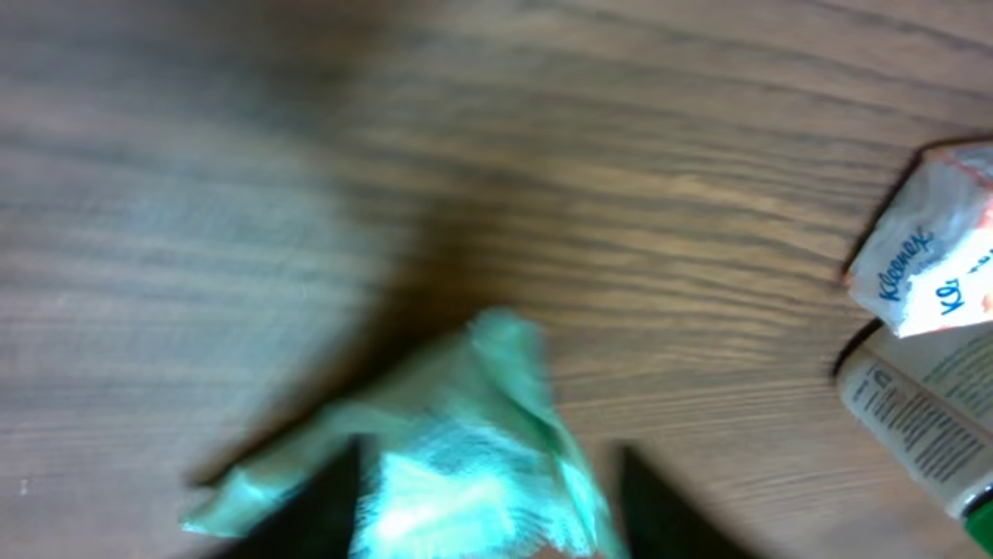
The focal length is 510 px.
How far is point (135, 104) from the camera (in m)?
0.085
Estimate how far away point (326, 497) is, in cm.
6.8
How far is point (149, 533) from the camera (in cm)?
16.3
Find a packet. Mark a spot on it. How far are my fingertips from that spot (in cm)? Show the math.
Where the fingertips would meet: pixel (491, 462), depth ≈ 9.5 cm
Packet: pixel (919, 280), depth ≈ 14.6 cm
Ahead = object depth - fingertip depth = 14.6 - 9.5 = 5.1 cm
Right of the fingertips ≈ 12.6 cm
Down from the fingertips ≈ -3.4 cm
Total distance = sqrt(ahead^2 + right^2 + down^2) = sqrt(5.1^2 + 12.6^2 + (-3.4)^2) = 14.0 cm
